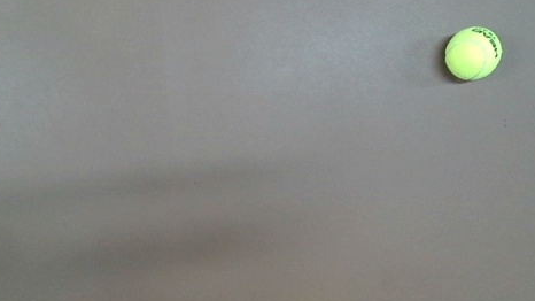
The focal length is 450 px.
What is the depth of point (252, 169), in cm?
64.9
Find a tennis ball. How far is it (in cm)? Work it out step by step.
Position in the image: (473, 52)
Opposite edges: (474, 26), (474, 79)
Span in the image = 79 - 26 = 53 px
Actual span ~ 6.7 cm
Distance from the camera = focal length * actual span / span in the image = 450 * 6.7 / 53 = 56.9 cm
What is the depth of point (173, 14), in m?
0.612
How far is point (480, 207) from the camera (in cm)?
64.8
